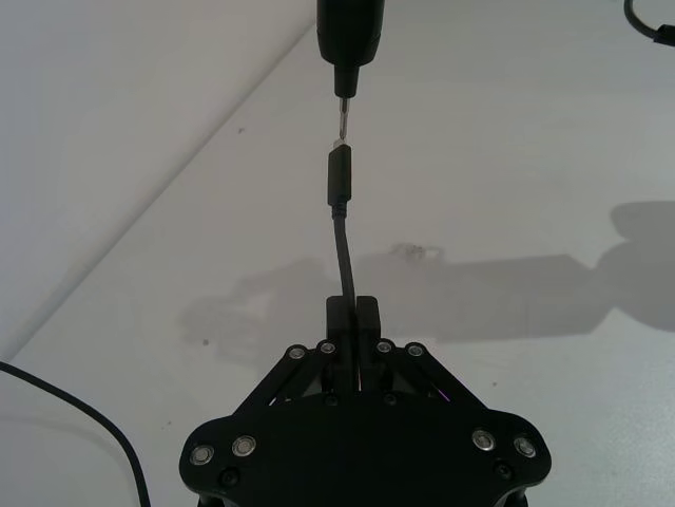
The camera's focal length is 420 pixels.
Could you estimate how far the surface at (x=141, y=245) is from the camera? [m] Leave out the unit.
0.432
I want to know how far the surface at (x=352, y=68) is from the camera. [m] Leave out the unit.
0.165
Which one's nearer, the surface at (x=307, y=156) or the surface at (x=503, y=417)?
surface at (x=503, y=417)
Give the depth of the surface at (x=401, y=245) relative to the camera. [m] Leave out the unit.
0.356
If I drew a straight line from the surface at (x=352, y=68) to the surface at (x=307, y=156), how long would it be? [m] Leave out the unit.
0.306
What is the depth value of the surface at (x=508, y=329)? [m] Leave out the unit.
0.289
